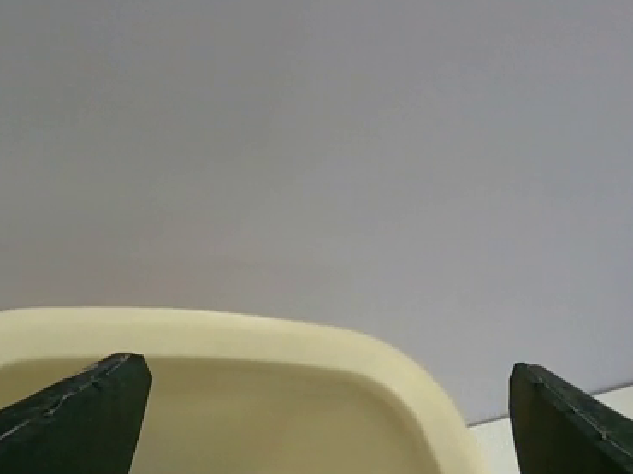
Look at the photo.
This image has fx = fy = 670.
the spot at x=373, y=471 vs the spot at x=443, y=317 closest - The spot at x=373, y=471
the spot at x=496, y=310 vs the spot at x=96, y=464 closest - The spot at x=96, y=464
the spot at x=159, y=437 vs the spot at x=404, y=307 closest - The spot at x=159, y=437
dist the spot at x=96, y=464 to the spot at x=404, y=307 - 264 mm
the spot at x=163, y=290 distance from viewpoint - 273 mm
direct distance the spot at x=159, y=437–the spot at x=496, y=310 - 234 mm
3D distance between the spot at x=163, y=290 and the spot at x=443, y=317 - 192 mm
